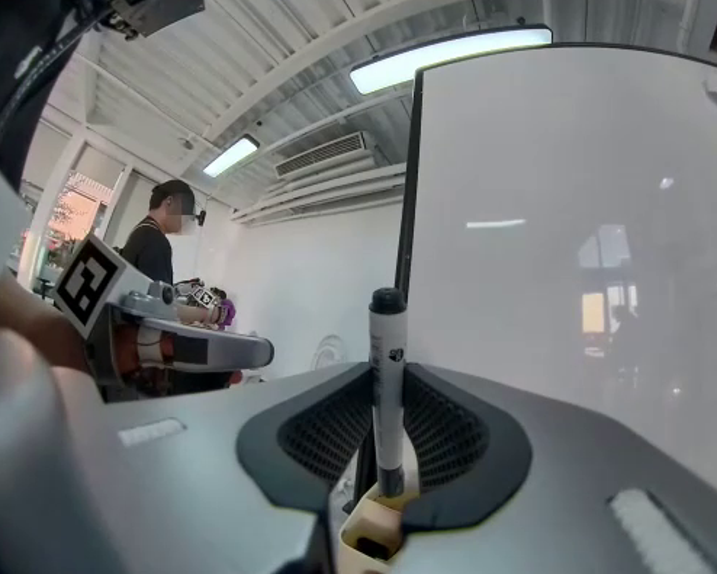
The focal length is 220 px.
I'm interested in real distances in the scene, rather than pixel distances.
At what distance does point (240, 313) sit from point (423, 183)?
3.928m

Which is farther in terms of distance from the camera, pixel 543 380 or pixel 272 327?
pixel 272 327

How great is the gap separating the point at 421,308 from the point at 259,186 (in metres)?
3.750

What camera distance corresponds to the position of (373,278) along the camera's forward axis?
7.544 feet

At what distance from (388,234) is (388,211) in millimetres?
297

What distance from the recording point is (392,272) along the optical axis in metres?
2.191

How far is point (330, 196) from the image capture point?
243.6cm

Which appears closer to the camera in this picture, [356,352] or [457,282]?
[457,282]

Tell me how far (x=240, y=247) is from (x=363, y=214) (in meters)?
2.769

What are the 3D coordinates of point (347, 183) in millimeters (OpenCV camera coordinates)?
(-133, -1069, 2135)

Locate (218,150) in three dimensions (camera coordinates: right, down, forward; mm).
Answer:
(-1755, -1571, 2159)

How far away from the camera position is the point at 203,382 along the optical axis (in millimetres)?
172

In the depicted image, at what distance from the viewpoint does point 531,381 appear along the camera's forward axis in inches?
6.97

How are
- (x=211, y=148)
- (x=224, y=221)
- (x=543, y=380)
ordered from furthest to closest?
(x=224, y=221)
(x=211, y=148)
(x=543, y=380)

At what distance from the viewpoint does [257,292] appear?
3383 mm

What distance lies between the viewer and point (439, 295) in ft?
0.814

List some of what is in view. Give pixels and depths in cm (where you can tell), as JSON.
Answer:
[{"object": "large white whiteboard", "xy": [619, 326]}, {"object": "slim white black-capped marker", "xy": [386, 384], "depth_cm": 10.6}, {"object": "small cream holder box", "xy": [375, 520]}]

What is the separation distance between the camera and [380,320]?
0.322 feet
